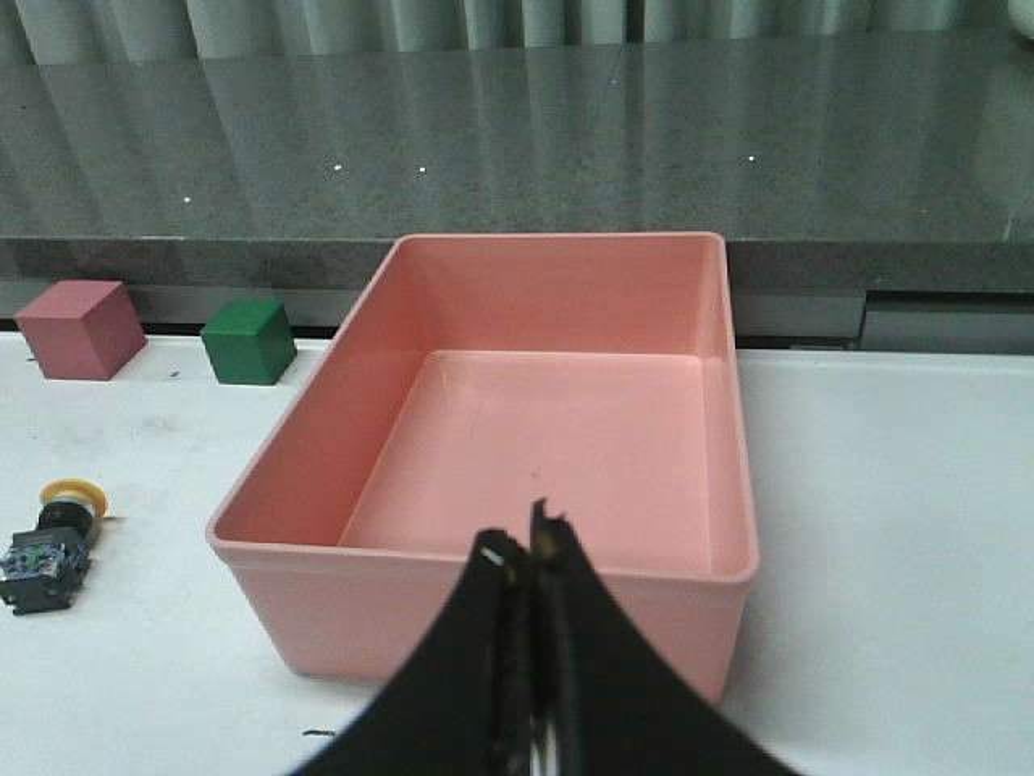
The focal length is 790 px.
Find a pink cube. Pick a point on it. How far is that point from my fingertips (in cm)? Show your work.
Where the fingertips would meet: pixel (532, 587), depth ≈ 11.7 cm
Pink cube: pixel (81, 327), depth ≈ 63.0 cm
Forward = object depth - fingertip depth = 63.0 - 11.7 = 51.3 cm
Right of the fingertips ≈ -34.1 cm
Down from the fingertips ≈ -6.5 cm
Straight-line distance = sqrt(forward^2 + right^2 + down^2) = sqrt(51.3^2 + (-34.1)^2 + (-6.5)^2) = 61.9 cm
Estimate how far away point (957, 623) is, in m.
0.406
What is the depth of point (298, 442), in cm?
43.2
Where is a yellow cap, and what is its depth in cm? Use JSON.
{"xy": [81, 489], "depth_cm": 50.2}
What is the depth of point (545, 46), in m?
1.139
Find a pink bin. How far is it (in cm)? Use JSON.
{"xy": [504, 371], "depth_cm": 61.8}
